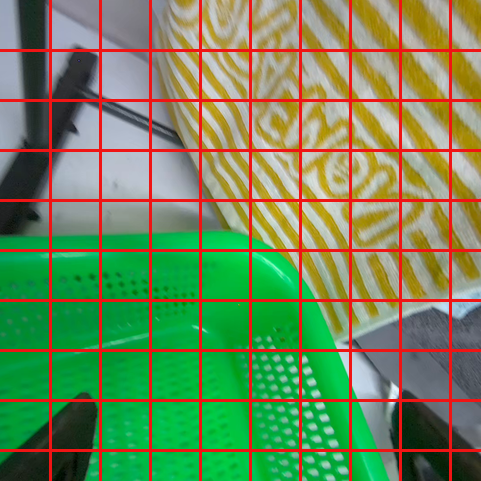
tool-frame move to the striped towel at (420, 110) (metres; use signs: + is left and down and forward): [-0.100, -0.069, 0.119]
